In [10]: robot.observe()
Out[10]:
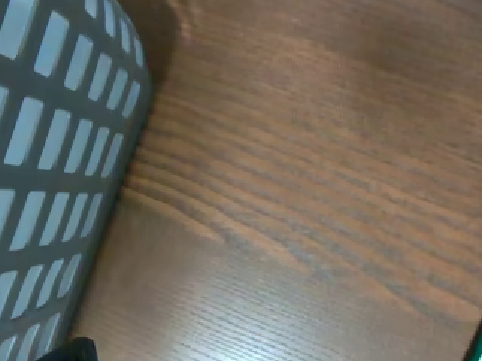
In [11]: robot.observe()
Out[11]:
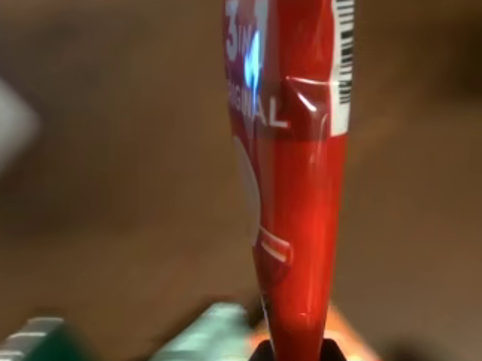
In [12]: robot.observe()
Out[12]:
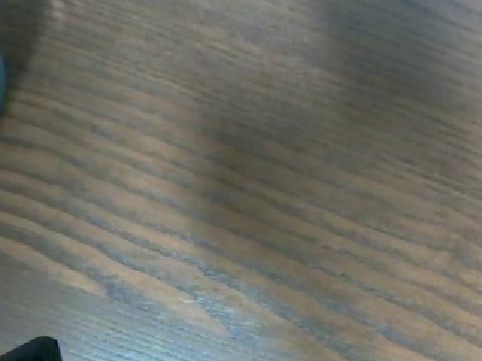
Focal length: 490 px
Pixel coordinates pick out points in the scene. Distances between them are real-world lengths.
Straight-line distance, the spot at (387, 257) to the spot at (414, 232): 2cm.
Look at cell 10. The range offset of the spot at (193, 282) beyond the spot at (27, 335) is 6cm.
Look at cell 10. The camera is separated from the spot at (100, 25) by 23cm.
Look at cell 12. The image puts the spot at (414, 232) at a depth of 23cm.
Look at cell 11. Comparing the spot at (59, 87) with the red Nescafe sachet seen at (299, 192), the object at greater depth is the spot at (59, 87).
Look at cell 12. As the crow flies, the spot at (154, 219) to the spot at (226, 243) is 4cm.
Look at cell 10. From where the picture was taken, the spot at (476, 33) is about 30cm away.
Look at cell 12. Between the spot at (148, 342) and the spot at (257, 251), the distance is 6cm.
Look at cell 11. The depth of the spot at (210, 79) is 38cm.
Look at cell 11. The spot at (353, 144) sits 37cm from the camera.
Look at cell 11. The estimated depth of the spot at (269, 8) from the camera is 6cm.
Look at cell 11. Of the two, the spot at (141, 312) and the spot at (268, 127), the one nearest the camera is the spot at (268, 127).
